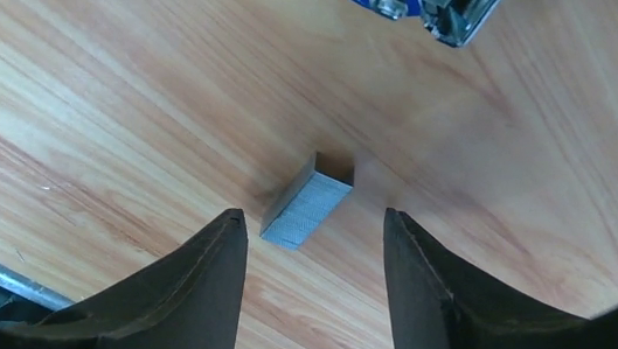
how far behind pixel (x=153, y=48), depth-wise, is pixel (x=254, y=276)?
A: 43 mm B: 117 mm C: 71 mm
Answer: C
Compare the depth of pixel (x=113, y=85) and pixel (x=103, y=200); which is closer to the camera?
A: pixel (x=103, y=200) B: pixel (x=113, y=85)
Answer: B
Camera-to-pixel (x=521, y=192) range?
A: 1173 mm B: 144 mm C: 289 mm D: 582 mm
Answer: B
Can you tell if pixel (x=617, y=231) is more than 80 mm away from the camera?
A: No B: Yes
Answer: B
how far apart pixel (x=521, y=192) and pixel (x=617, y=231)
A: 61 mm B: 37 mm
Answer: B
need distance pixel (x=113, y=85) to pixel (x=153, y=48)
Answer: 18 mm
